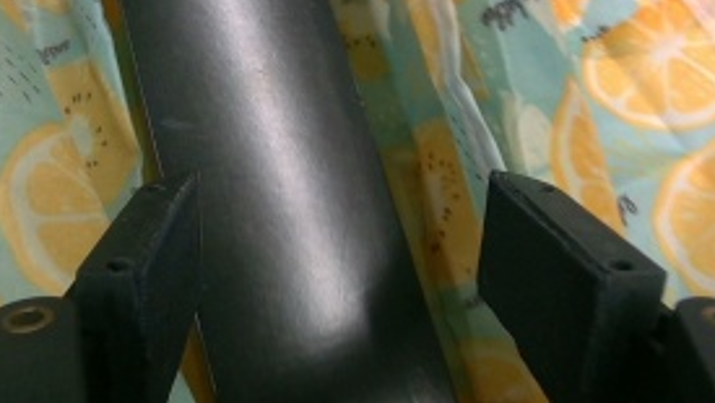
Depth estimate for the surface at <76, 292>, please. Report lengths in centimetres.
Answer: It's about 6.5 centimetres away.
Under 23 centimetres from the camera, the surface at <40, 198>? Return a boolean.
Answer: true
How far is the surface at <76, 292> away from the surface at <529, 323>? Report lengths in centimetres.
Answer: Roughly 6.4 centimetres.
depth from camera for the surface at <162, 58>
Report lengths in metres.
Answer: Somewhere near 0.119 metres.
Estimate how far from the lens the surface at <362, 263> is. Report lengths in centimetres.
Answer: Approximately 12.1 centimetres.
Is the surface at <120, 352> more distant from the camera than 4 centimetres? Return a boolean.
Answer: true
